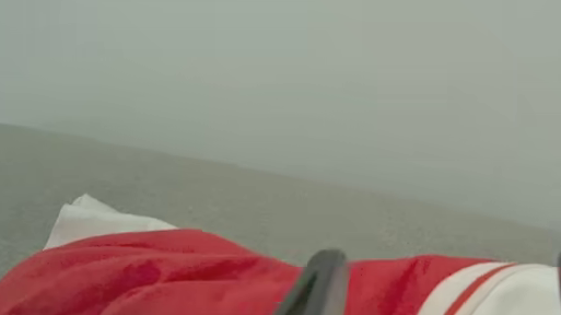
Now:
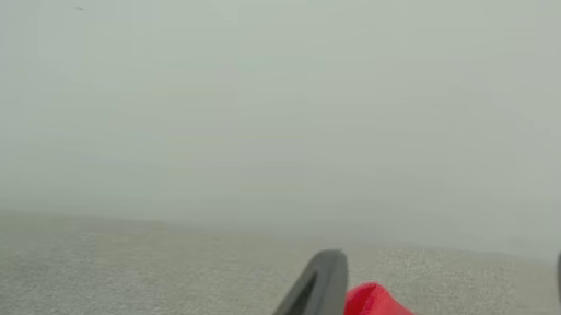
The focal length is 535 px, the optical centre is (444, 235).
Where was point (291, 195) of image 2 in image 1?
[349, 158]
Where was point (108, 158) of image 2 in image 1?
[175, 101]
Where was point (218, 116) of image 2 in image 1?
[289, 72]
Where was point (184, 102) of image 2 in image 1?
[258, 55]
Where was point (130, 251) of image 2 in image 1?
[208, 188]
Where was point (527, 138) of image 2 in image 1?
out of view
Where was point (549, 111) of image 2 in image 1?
out of view
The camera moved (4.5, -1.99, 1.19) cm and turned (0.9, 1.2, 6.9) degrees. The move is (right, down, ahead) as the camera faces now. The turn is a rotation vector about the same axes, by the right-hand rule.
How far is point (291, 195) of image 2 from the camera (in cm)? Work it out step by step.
Same point in image 1: (349, 158)
Lens distortion: small
With the camera's turn undone = (349, 158) rotated by (-0.9, -1.2, -6.9) degrees = (330, 179)
Parallax in x = 330 - 291 = 39 px
Pixels from centre = 330 - 444 = -114 px
Depth = (focal length * move right - pixels from centre * move ahead) / parallax = (535 * 4.5 - (-114) * 1.19) / 39 = (2407.5 - (-135.66)) / 39 = 2543.16 / 39 = 65.2 cm
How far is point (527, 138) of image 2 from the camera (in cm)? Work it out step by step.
Same point in image 1: out of view, so can't triangulate
Depth by eye: about 57.4 cm
